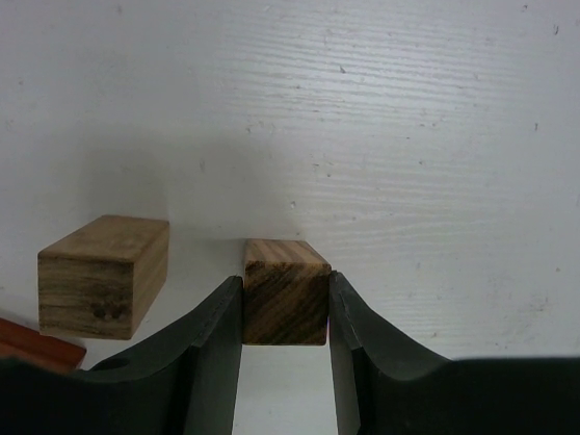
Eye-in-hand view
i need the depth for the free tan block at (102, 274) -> I'd say 13.3cm.
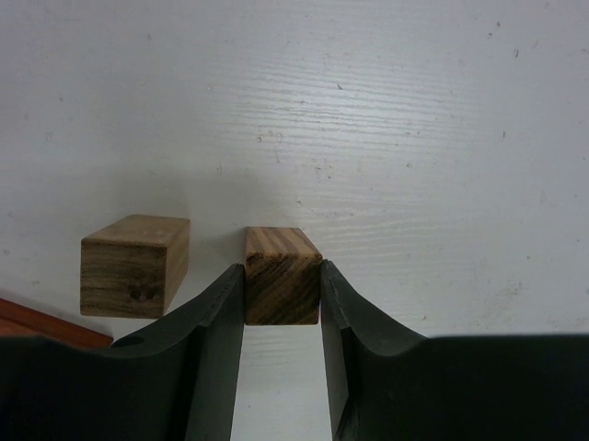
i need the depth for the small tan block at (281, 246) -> I'd say 15.0cm.
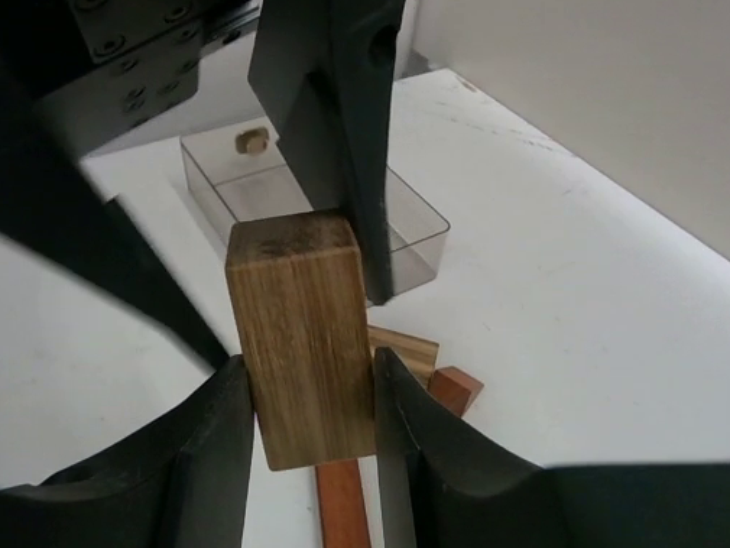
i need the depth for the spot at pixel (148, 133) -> I'd say 71.4cm.
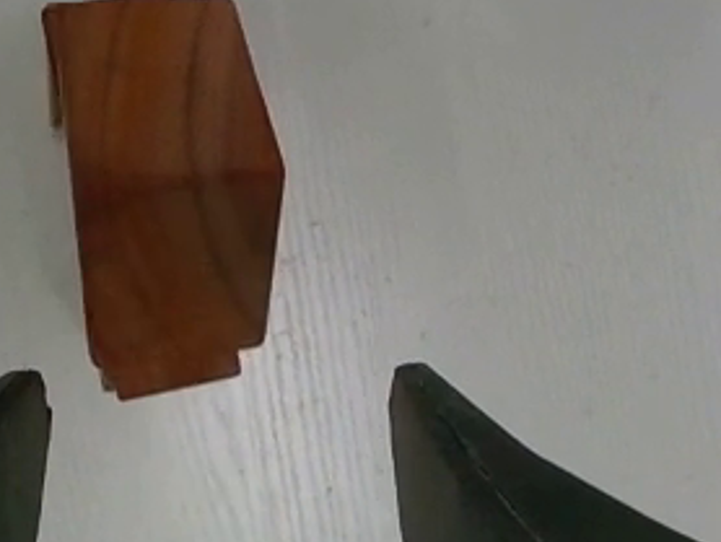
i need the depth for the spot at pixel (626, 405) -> I'd say 34.5cm.
